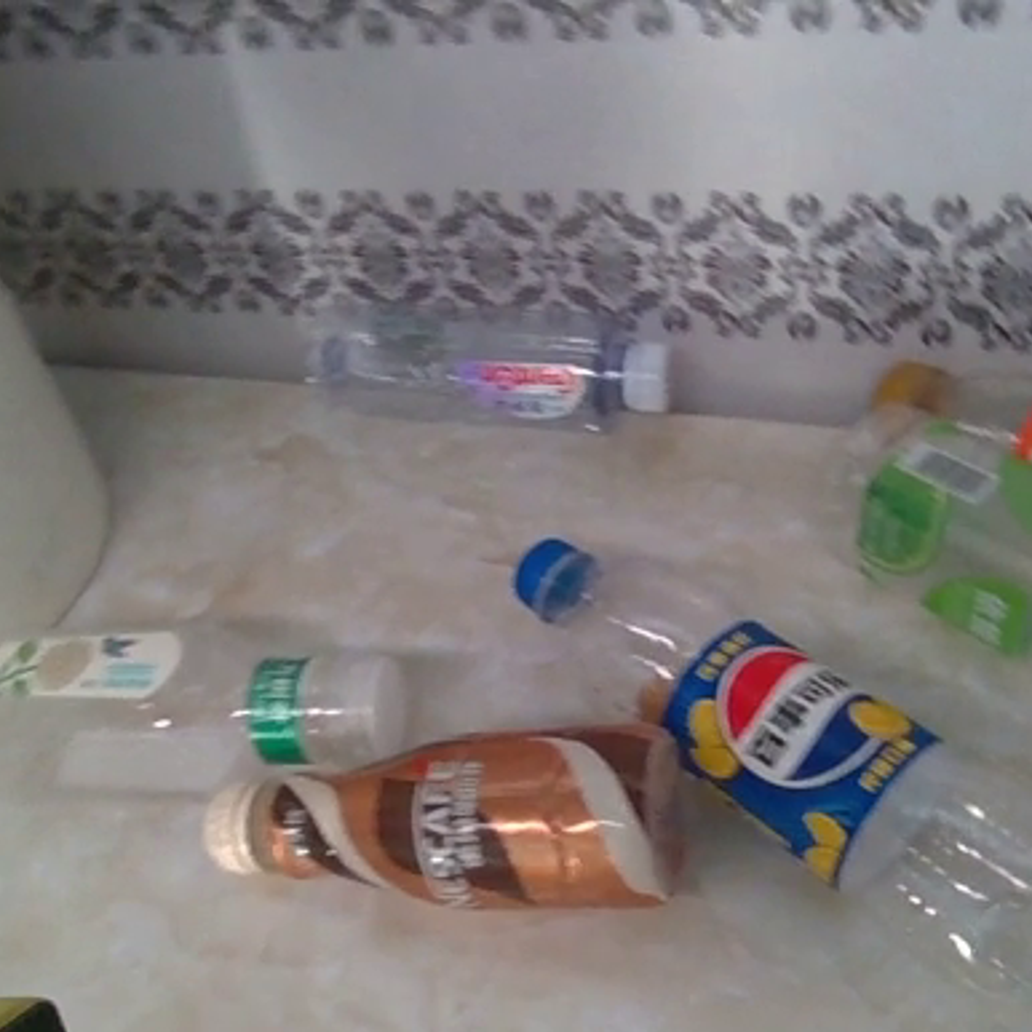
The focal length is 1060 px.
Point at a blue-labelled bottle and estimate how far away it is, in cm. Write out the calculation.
Position in the image: (811, 749)
Edges: (757, 820), (845, 677)
Apparent size = sqrt((845 - 757)^2 + (820 - 677)^2) = 168 px
Actual size ≈ 5.3 cm
Depth = focal length * actual size / apparent size = 1060 * 5.3 / 168 = 33.4 cm
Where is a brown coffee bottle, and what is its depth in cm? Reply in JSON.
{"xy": [463, 824], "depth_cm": 32.1}
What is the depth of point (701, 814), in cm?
37.4
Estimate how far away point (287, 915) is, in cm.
37.1
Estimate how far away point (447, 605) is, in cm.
46.0
